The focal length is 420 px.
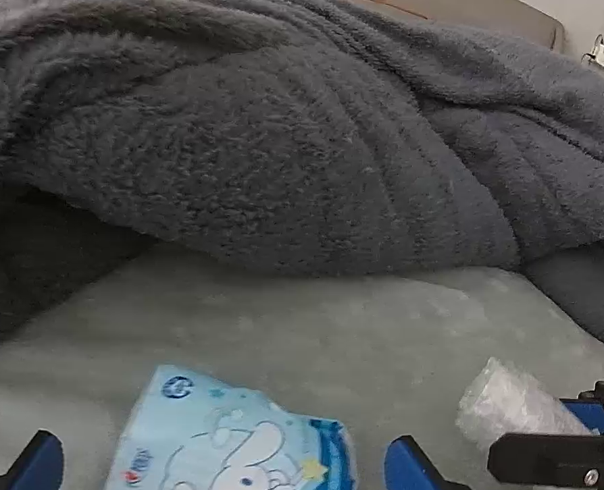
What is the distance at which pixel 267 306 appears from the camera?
22.0cm

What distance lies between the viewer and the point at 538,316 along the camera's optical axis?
0.298 meters

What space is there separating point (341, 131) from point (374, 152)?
33 mm

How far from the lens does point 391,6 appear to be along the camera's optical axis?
5.159 ft

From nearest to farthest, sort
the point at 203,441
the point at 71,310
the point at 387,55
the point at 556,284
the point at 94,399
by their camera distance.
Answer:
1. the point at 203,441
2. the point at 94,399
3. the point at 71,310
4. the point at 556,284
5. the point at 387,55

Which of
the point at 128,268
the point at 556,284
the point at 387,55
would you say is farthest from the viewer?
the point at 387,55

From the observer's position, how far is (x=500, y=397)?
0.130 metres

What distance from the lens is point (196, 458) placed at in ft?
0.351

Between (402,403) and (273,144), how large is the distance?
127 millimetres

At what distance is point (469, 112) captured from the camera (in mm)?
364

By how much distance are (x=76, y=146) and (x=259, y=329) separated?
0.412 feet

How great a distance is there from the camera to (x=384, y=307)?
0.814 feet

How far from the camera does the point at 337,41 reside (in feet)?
1.156

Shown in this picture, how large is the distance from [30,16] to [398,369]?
21.3cm

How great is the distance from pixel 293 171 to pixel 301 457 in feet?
0.388

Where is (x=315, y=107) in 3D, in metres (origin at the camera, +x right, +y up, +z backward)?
(0.009, 0.069, -0.201)

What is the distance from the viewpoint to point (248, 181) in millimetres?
163

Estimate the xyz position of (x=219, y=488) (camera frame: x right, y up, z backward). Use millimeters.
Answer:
(-22, -69, -102)

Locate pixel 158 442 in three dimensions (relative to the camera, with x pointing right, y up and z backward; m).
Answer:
(-0.042, -0.059, -0.109)

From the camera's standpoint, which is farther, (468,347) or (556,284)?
(556,284)

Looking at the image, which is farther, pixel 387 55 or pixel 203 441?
pixel 387 55

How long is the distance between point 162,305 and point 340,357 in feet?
0.304

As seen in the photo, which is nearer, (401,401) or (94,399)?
(94,399)
